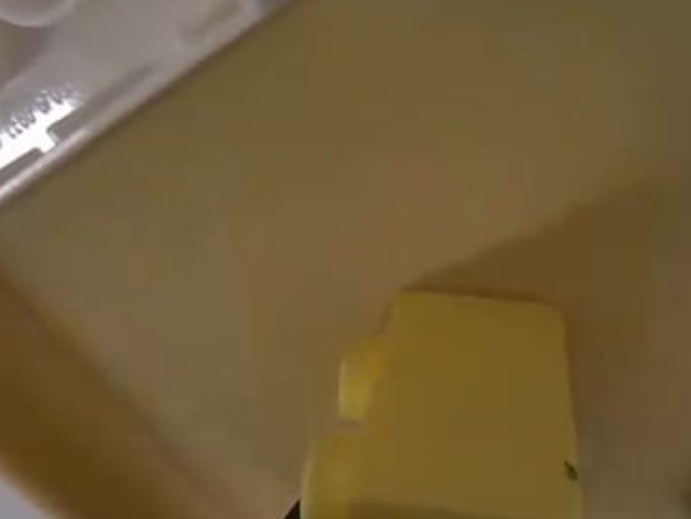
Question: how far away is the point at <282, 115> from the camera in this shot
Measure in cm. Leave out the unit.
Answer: 7.9

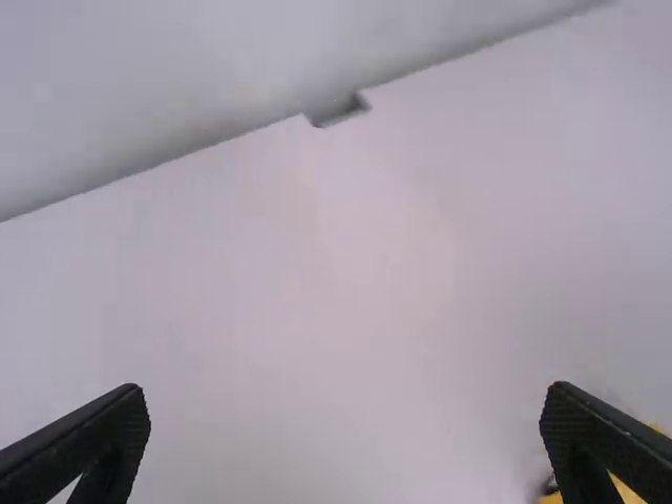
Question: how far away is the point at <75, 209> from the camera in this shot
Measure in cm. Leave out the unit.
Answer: 37.3

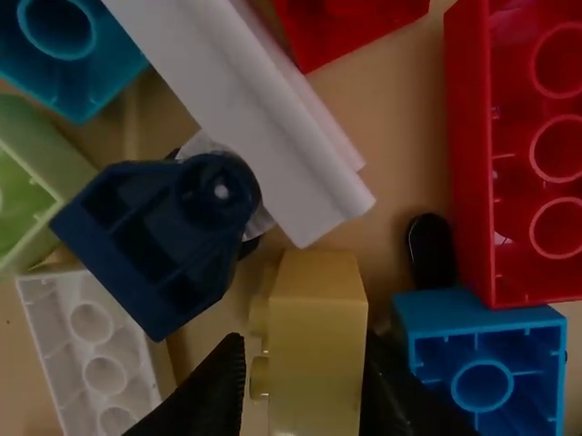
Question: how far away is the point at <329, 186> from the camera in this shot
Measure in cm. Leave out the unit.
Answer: 6.0

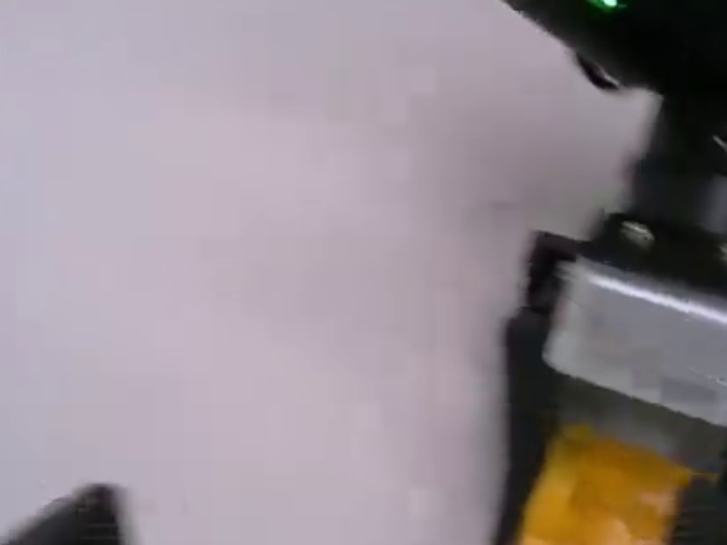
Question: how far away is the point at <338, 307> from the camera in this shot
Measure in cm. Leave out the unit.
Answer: 29.0

